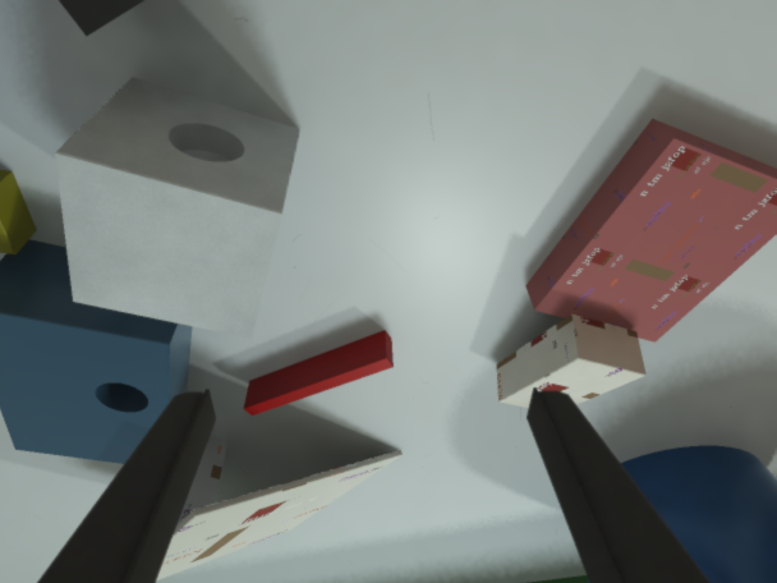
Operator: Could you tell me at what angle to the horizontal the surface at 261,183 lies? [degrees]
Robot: 90 deg.
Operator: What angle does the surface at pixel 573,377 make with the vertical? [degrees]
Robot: 73 deg.
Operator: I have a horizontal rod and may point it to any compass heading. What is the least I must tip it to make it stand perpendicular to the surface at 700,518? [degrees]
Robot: 7 deg.
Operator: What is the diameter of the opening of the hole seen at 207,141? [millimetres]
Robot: 26 mm.
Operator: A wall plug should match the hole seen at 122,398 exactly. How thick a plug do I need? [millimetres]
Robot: 26 mm.
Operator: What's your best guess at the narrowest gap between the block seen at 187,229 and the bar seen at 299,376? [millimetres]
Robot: 82 mm.
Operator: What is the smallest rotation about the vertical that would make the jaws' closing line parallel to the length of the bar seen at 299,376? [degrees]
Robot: 28 deg.
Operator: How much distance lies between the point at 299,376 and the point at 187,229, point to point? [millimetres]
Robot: 152 mm.
